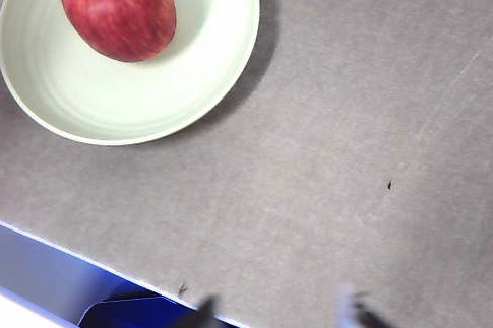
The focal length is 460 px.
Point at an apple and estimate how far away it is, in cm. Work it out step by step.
Pixel: (123, 14)
Endpoints: (69, 19), (175, 19)
Size in pixels = 175 - 69 = 106 px
Real size ≈ 6.9 cm
Depth = focal length × real size / size in pixels = 460 × 6.9 / 106 = 29.9 cm
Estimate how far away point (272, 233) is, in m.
0.33
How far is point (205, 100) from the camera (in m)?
0.34
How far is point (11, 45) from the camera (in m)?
0.35
